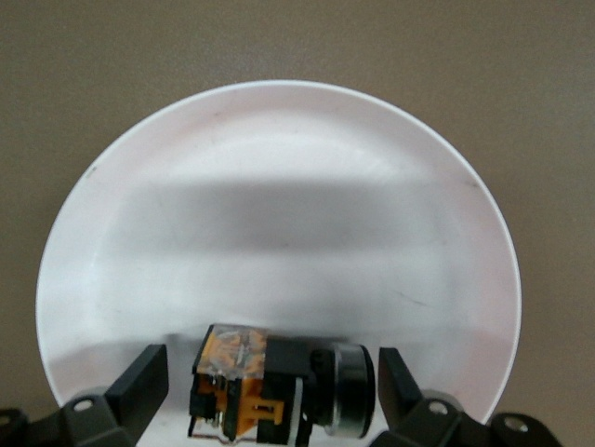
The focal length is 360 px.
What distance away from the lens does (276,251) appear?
0.15 meters

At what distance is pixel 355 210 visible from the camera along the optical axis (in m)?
0.15

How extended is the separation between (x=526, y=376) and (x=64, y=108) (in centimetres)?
23.3

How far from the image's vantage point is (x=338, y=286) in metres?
0.15

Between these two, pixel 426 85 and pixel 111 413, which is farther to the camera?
pixel 426 85

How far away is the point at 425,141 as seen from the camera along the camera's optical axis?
5.09 inches

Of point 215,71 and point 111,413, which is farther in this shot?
point 215,71

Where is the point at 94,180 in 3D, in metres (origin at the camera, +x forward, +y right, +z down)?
(0.124, -0.071, -0.016)

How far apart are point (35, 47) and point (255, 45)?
82 mm

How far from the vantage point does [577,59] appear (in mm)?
144

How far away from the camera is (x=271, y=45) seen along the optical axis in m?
0.14

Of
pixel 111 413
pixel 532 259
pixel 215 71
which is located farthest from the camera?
pixel 532 259

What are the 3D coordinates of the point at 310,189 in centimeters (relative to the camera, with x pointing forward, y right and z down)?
(14.6, 0.4, -1.4)

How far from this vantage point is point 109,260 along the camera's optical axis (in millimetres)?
145

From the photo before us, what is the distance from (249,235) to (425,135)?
3.05 inches

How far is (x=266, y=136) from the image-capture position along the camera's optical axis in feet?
0.46

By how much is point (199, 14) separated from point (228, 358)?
129 mm

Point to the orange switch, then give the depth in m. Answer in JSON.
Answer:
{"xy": [279, 382], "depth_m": 0.128}
